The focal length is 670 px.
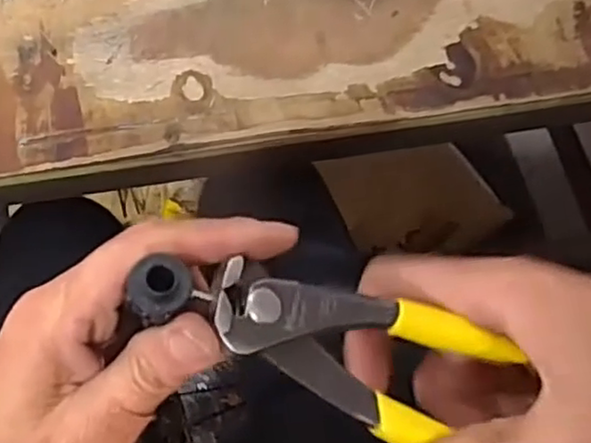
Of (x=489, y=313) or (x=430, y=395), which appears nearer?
(x=489, y=313)

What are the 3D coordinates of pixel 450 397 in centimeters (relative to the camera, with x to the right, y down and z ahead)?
(5.2, 6.1, 25.5)

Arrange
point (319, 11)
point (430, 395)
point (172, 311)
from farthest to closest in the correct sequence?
point (319, 11) → point (430, 395) → point (172, 311)

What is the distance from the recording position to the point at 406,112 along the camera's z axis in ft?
1.421

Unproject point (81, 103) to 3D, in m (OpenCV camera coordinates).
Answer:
(-0.137, -0.075, 0.403)

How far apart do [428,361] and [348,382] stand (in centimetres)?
5.7

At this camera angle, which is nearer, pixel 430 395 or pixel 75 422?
pixel 75 422

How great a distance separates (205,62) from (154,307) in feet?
0.881

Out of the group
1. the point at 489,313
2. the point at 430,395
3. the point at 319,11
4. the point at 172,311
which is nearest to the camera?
the point at 172,311

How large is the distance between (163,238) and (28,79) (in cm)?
25.8

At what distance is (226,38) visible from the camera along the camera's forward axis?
1.433ft

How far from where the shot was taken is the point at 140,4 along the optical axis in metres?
0.434

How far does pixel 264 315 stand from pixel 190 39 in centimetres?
28.1

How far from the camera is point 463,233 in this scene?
1131 millimetres

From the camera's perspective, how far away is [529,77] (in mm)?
449

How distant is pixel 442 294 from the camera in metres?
0.241

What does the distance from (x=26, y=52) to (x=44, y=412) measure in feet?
0.936

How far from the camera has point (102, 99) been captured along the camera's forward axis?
1.333ft

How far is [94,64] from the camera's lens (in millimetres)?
414

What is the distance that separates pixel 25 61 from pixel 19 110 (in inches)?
1.44

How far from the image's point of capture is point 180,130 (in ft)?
1.342

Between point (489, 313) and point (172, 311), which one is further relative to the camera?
point (489, 313)

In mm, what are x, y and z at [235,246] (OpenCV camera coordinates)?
(-19, 8, 207)
